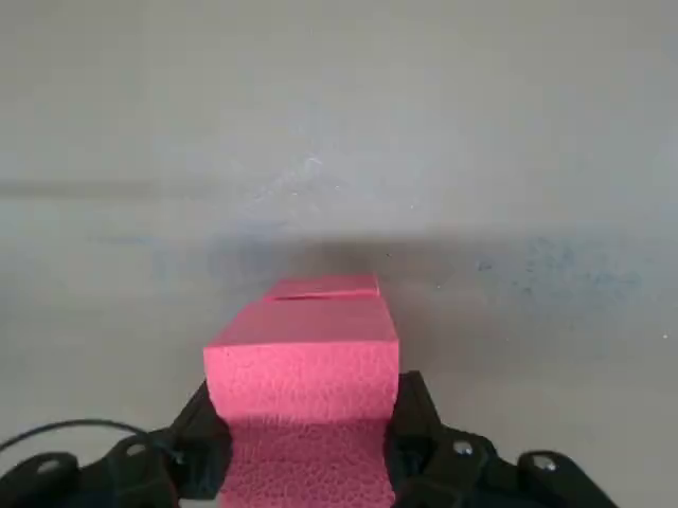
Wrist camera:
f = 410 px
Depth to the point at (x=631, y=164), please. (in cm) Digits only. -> 25.7
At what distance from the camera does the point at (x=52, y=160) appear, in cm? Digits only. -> 26.6
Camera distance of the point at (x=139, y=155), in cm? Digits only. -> 26.4
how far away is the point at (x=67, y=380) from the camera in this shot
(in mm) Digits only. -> 282
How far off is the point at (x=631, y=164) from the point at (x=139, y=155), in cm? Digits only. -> 31.5
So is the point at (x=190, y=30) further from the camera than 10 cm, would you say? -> Yes.
